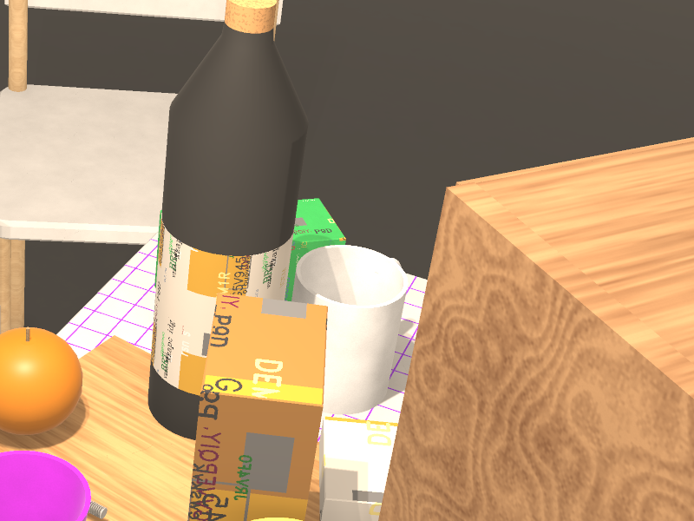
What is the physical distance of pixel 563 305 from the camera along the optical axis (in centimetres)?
62.8

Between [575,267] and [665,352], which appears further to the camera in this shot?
[575,267]

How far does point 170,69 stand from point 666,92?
1324mm

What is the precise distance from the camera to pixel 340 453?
906mm

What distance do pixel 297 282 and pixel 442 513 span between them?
0.258 metres

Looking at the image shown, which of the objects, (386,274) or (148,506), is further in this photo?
(386,274)

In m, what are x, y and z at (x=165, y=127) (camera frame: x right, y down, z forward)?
(-0.279, -0.205, 2.068)

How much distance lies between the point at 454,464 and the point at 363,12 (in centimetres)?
315.3

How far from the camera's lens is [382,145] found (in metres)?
3.119

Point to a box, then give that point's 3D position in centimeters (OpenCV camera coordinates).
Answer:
[353, 467], at (0.4, 13.8, 89.6)

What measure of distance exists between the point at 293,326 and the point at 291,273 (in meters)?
0.286

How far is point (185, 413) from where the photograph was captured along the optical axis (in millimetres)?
927

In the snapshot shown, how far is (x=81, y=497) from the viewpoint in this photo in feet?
2.557

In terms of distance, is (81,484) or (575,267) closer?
(575,267)

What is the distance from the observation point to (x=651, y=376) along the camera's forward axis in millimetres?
585

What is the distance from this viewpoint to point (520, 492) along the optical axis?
685 mm

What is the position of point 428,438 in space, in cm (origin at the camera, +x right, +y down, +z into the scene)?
(4.5, 9.9, 75.0)

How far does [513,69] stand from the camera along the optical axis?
3595mm
